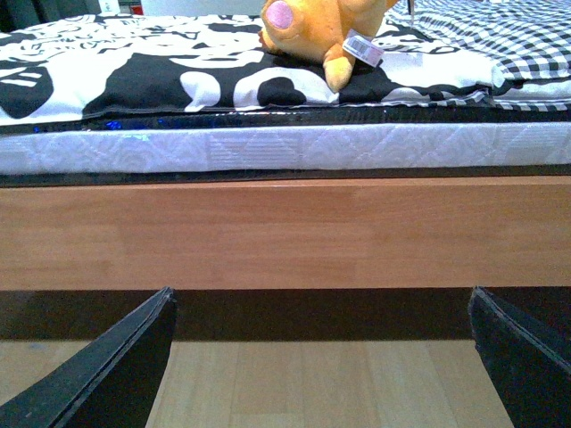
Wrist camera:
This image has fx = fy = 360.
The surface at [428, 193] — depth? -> 417 mm.
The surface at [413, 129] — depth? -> 401 mm.
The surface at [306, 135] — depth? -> 400 mm.
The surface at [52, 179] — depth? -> 430 mm.
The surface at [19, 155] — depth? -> 414 mm.
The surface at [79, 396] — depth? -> 63 mm.
